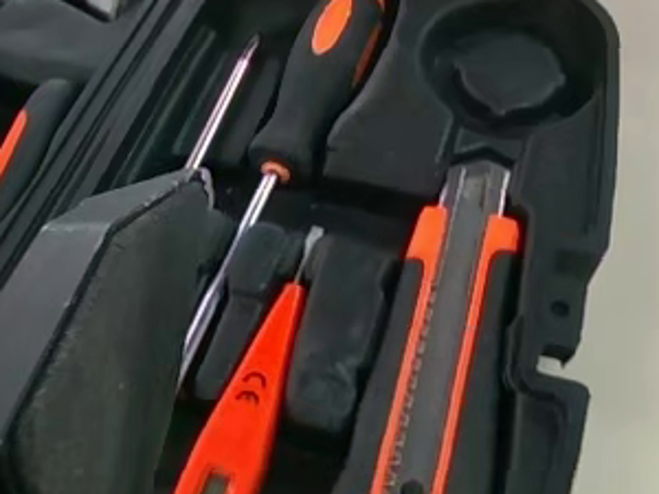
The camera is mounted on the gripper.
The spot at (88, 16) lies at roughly 29.0 centimeters from the camera.
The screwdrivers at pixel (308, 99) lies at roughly 26.1 centimeters from the camera.
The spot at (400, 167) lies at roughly 24.9 centimeters from the camera.
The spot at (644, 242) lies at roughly 25.2 centimeters from the camera.
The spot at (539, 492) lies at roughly 19.5 centimeters from the camera.
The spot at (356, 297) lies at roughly 22.8 centimeters from the camera.
